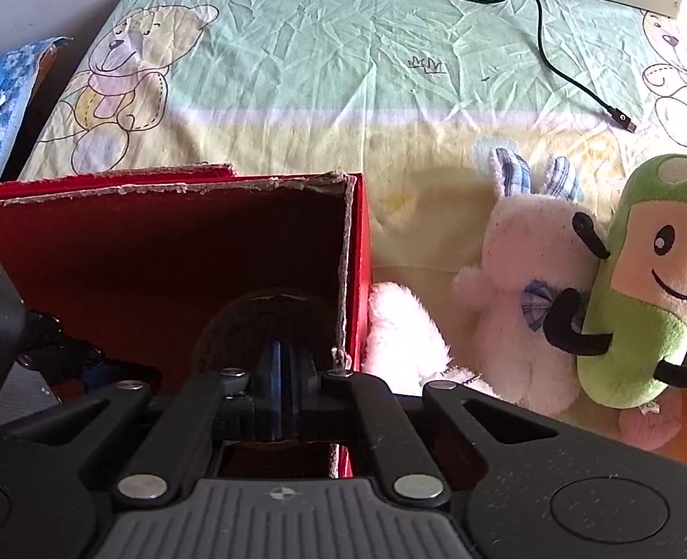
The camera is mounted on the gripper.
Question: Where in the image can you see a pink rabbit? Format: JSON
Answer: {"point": [523, 304]}

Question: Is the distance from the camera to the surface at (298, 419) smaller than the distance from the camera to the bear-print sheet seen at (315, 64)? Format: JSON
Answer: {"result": true}

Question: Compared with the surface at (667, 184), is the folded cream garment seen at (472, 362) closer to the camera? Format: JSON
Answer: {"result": null}

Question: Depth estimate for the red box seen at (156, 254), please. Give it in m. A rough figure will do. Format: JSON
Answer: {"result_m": 0.21}

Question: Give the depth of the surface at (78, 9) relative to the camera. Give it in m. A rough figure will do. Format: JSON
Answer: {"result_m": 0.48}

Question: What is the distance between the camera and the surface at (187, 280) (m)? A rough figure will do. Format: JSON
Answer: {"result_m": 0.24}

